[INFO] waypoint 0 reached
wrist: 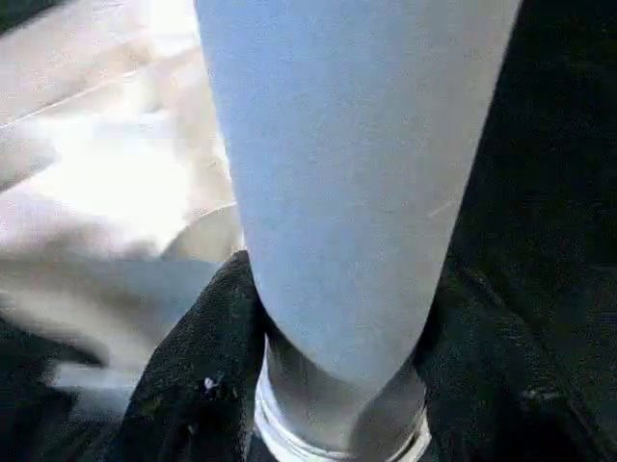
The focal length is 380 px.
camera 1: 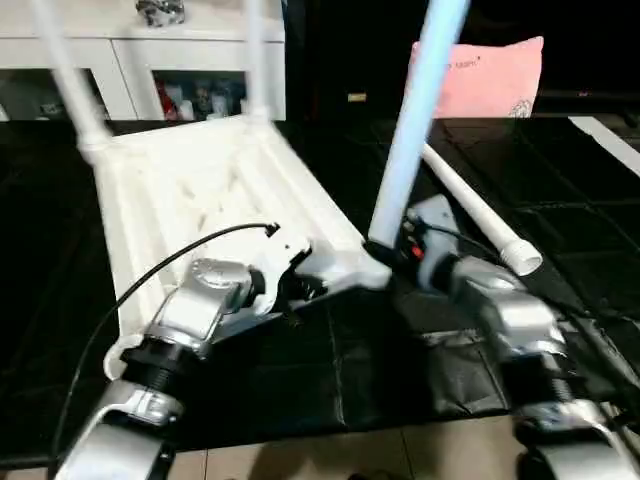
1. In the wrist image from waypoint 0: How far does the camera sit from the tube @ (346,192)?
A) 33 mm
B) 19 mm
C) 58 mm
C) 58 mm
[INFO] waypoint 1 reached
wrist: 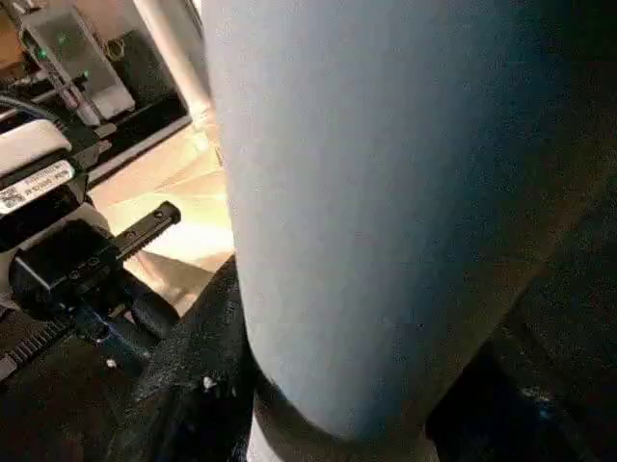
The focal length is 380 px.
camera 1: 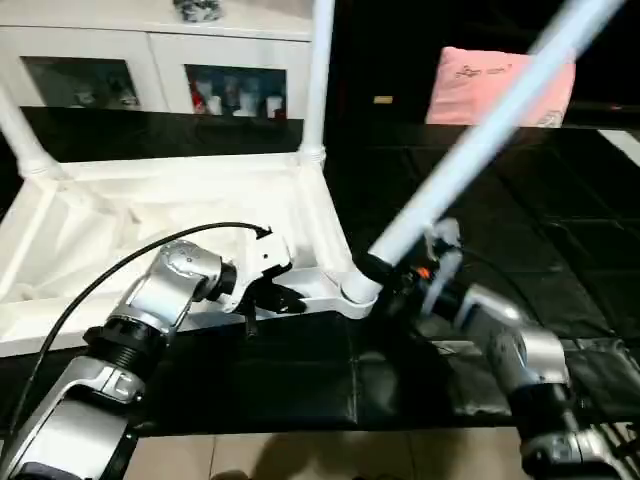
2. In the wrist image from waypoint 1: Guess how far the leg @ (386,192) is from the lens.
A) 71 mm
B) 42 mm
B) 42 mm
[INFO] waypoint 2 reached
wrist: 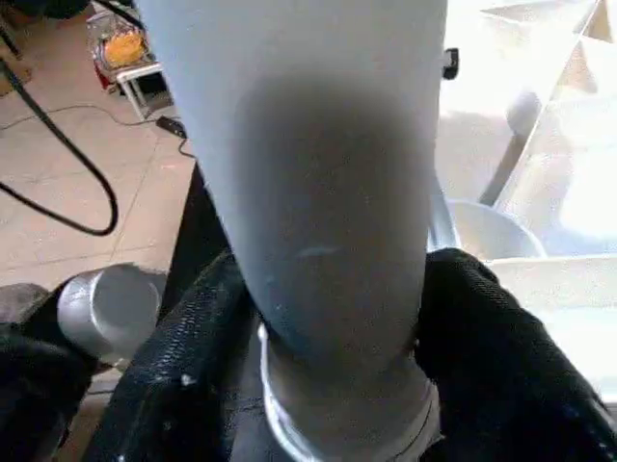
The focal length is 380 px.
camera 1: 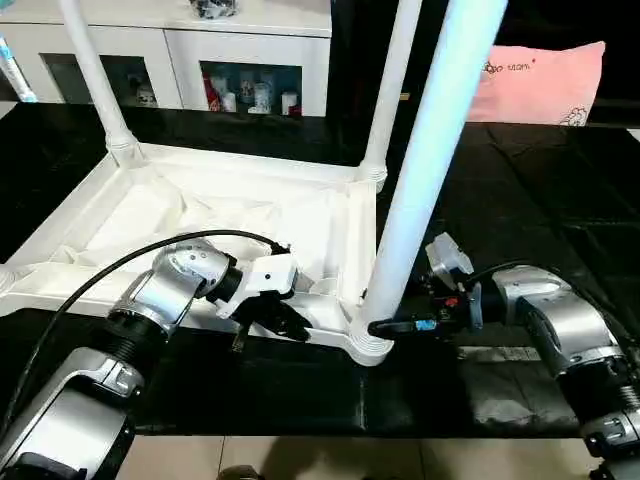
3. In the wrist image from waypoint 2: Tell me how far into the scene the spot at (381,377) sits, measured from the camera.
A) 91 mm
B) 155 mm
A) 91 mm
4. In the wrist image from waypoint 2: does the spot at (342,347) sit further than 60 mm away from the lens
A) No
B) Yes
B) Yes
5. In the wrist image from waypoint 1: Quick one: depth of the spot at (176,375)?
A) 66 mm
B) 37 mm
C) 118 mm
A) 66 mm
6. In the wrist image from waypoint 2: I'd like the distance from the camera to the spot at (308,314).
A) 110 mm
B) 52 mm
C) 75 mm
C) 75 mm
